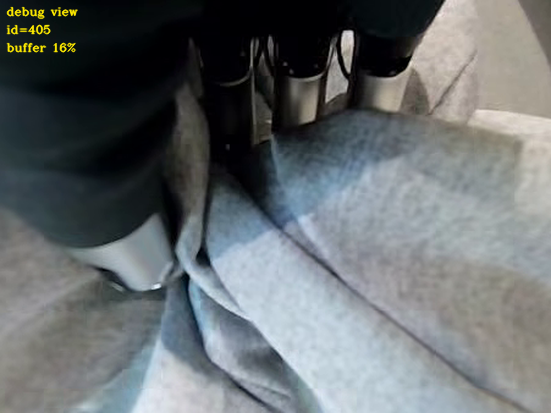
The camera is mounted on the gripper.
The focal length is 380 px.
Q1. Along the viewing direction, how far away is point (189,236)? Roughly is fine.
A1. 3 inches

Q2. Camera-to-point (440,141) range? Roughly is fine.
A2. 4 inches

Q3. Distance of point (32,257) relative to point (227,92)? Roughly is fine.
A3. 2 inches

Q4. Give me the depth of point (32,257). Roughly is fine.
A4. 3 inches

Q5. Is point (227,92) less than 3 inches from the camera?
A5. no

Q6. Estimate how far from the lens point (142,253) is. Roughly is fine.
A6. 3 inches

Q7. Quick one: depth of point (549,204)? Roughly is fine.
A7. 4 inches

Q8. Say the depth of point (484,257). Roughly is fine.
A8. 4 inches

